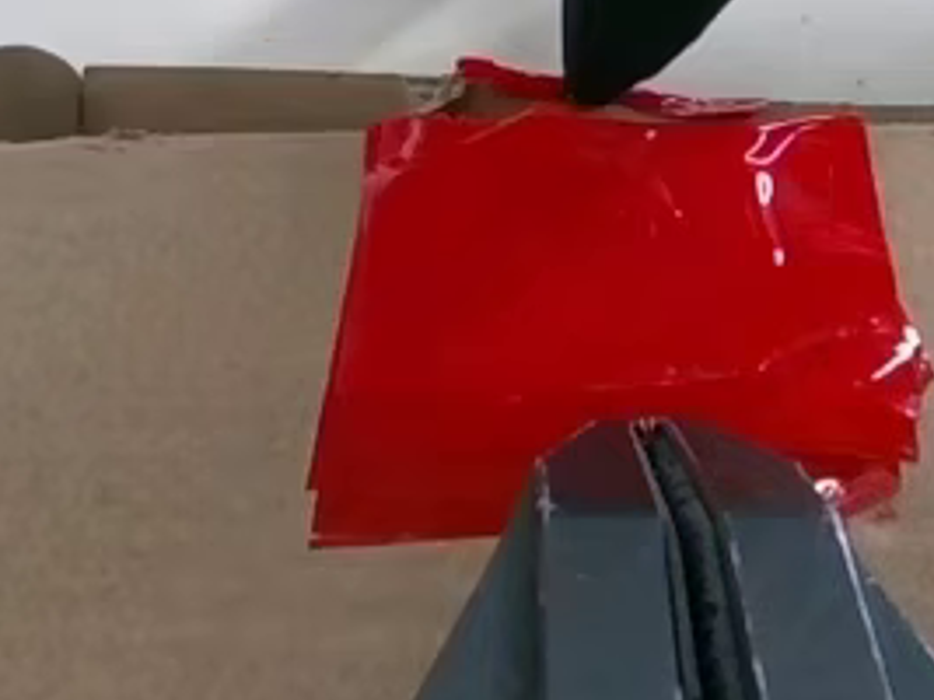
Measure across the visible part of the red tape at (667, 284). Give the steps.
True span ≈ 4.6 cm
Endpoints: (342, 306), (894, 270)
Span in the image = √((894 − 342)² + (306 − 270)²) = 553 px
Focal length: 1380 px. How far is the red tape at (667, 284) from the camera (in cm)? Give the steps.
Depth = focal length × true span / span in the image = 1380 × 4.6 / 553 = 11.5 cm
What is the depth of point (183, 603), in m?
0.102
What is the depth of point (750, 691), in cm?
6.3
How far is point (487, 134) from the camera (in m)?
0.123
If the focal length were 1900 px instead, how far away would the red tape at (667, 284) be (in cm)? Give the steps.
Depth = focal length × true span / span in the image = 1900 × 4.6 / 553 = 15.8 cm
